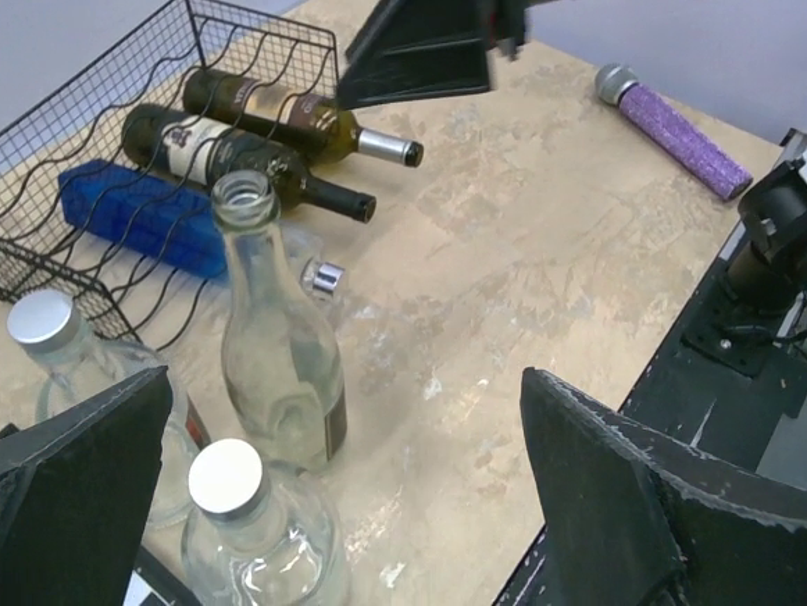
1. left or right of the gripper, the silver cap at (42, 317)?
From what I can see, left.
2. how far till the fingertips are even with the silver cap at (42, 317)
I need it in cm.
10.7 cm or so.
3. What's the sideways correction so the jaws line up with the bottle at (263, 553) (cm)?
I'd say 4.9 cm left.
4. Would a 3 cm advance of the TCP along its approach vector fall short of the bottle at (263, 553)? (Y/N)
N
